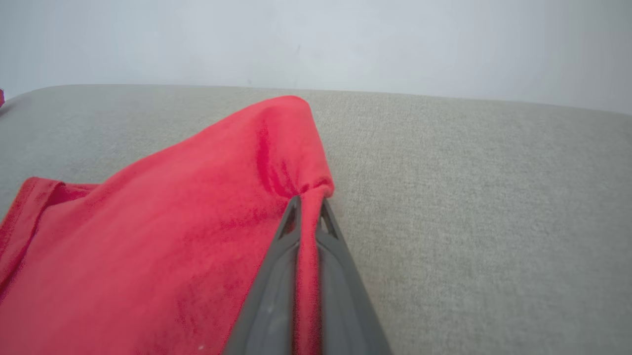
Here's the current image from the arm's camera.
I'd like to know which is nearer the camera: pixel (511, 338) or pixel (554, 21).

pixel (511, 338)

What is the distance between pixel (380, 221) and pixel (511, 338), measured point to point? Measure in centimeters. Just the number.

8.5

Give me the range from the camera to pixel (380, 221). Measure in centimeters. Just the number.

15.8

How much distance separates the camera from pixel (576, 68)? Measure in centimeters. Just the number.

35.0

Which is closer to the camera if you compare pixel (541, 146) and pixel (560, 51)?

pixel (541, 146)

